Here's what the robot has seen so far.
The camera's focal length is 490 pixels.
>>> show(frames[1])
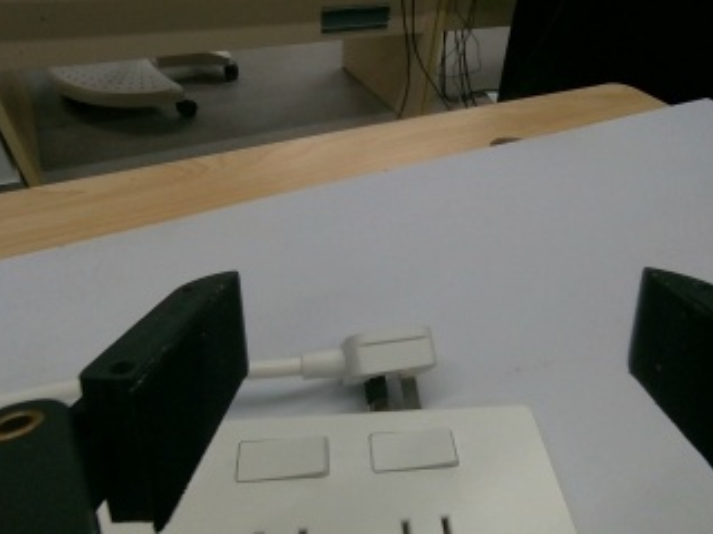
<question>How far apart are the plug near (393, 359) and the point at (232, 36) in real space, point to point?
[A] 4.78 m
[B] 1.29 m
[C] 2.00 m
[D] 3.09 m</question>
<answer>[B] 1.29 m</answer>
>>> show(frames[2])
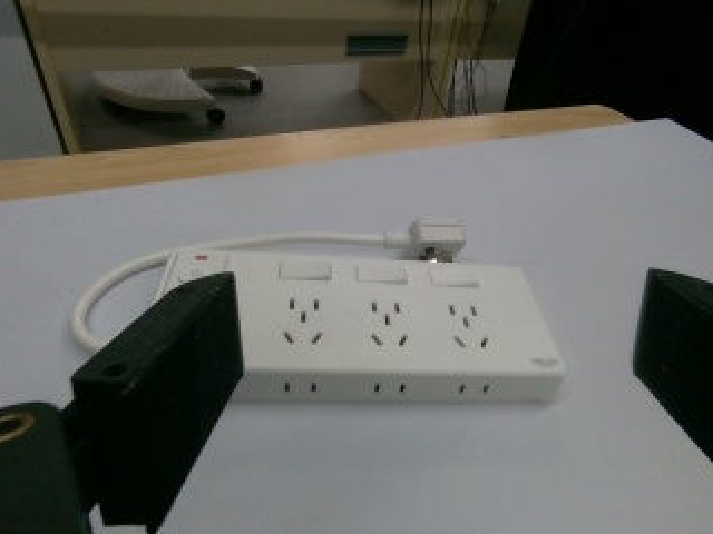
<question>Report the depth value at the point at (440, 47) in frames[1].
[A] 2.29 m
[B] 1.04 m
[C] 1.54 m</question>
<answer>[C] 1.54 m</answer>
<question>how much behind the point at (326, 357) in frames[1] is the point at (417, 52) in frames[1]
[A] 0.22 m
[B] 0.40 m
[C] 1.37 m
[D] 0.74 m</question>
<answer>[C] 1.37 m</answer>
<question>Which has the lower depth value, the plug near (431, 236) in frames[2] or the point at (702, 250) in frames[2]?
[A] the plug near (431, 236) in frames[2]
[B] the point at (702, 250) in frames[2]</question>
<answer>[A] the plug near (431, 236) in frames[2]</answer>
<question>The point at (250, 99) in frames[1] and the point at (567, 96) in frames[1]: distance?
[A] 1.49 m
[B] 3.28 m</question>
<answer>[A] 1.49 m</answer>
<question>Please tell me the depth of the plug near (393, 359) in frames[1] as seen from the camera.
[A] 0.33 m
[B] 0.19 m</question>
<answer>[B] 0.19 m</answer>
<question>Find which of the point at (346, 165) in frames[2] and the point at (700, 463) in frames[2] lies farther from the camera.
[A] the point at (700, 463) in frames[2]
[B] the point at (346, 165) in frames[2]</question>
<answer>[B] the point at (346, 165) in frames[2]</answer>
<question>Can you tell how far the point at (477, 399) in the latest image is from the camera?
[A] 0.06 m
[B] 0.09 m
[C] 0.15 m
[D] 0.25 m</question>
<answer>[D] 0.25 m</answer>
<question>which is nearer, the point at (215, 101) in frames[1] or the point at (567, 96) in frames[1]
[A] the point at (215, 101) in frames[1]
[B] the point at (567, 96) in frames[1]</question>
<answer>[B] the point at (567, 96) in frames[1]</answer>
